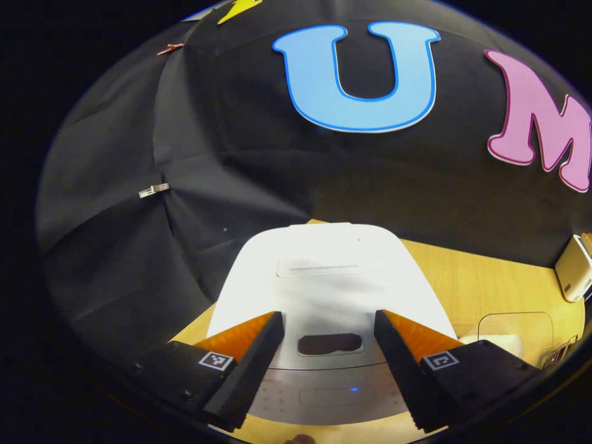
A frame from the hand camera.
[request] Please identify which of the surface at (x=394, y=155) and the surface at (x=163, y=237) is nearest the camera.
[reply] the surface at (x=394, y=155)
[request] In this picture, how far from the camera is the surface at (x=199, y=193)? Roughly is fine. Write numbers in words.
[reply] sixty centimetres
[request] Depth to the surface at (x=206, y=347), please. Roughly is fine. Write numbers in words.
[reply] eight centimetres
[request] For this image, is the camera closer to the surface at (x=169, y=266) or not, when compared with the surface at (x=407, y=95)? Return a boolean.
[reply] false
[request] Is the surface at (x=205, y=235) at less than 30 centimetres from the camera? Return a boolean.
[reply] false
